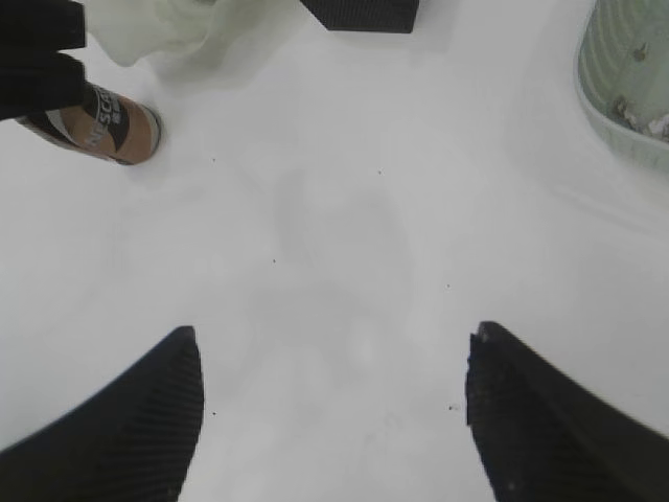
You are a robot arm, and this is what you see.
> Of the point at (400, 277) and the point at (294, 17), which sits deeper in the scene?
The point at (294, 17)
> Of the point at (603, 245) and the point at (213, 398), which sits deeper in the scene?
The point at (213, 398)
> The point at (273, 96) closer than 30 inches to the lens? (Y/N)
Y
> The point at (234, 112) is how far from the point at (294, 17)? A rough figure will do.
~4 inches
> Camera-to-point at (234, 112) range? A rough figure will do.
~17 inches
> what is distance between the point at (603, 245) and the point at (400, 277)
A rough figure will do.
~5 inches
